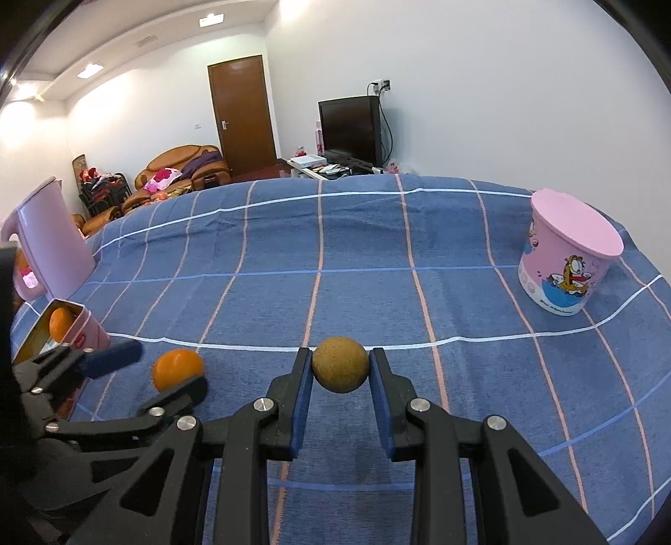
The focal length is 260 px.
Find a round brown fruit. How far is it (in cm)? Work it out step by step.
Pixel: (341, 363)
Endpoints: (341, 336), (341, 393)
Size in the image = 393 - 336 = 57 px
Real size ≈ 2.5 cm
Distance = focal length × real size / size in the image = 260 × 2.5 / 57 = 11.4 cm
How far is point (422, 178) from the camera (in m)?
0.265
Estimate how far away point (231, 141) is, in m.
3.374
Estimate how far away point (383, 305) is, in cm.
20.1
